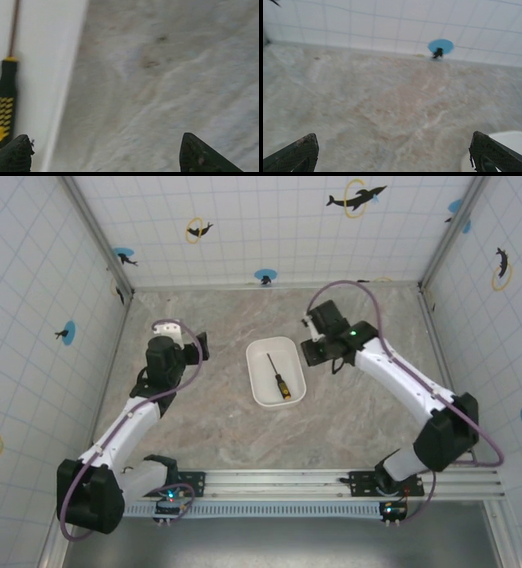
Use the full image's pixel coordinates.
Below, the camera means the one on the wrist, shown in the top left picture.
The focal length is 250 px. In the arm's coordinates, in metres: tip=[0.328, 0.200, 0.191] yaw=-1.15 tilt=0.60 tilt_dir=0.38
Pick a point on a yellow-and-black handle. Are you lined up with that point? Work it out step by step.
Yellow-and-black handle: at (3, 94)
Going straight down, the gripper lands at: (100, 112)
Error right in the picture ≈ -0.098 m
Error up in the picture ≈ 0.020 m
Picture right, in the arm's axes = (cos(yaw), sin(yaw)) = (cos(-1.15), sin(-1.15)) = (0.408, -0.913)
Picture up, in the arm's axes = (-sin(yaw), cos(yaw)) = (0.913, 0.408)
Move = error right * picture right + error up * picture up = -0.098 * (0.408, -0.913) + 0.020 * (0.913, 0.408) = (-0.022, 0.098) m
New position = tip + move = (0.328, 0.200) + (-0.022, 0.098) = (0.306, 0.298) m
Distance to move = sqrt((-0.022)^2 + 0.098^2) = 0.100 m
Lined up (within 0.02 m)? 0.100 >= 0.02, so no
